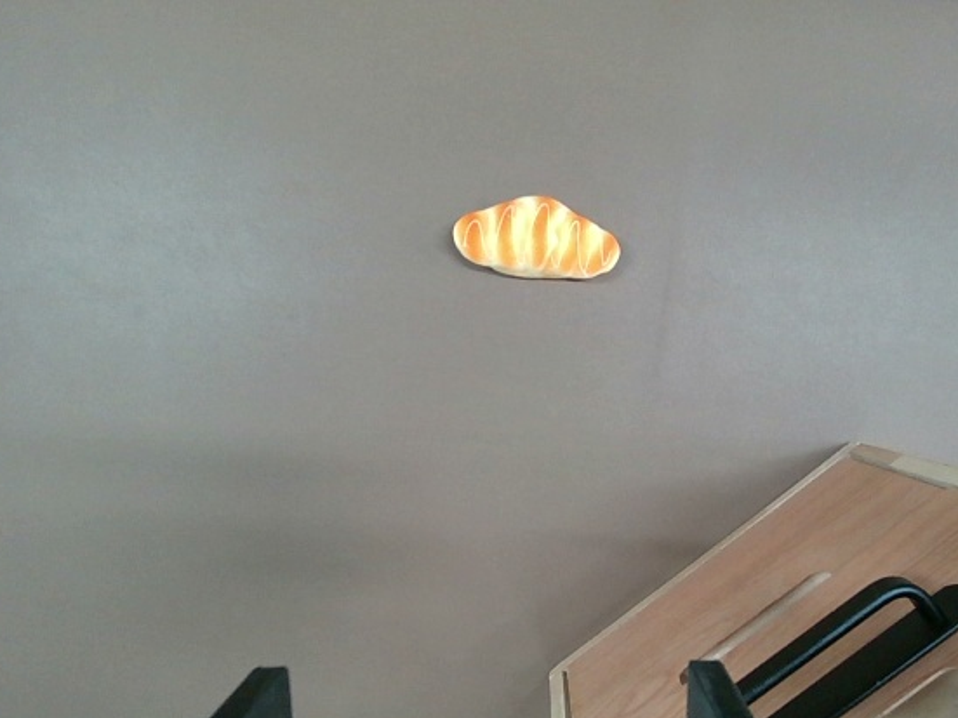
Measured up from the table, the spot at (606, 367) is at 0.0 inches.
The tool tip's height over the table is 16.3 inches.
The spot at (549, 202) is 1.0 inches above the table.
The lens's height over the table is 22.5 inches.
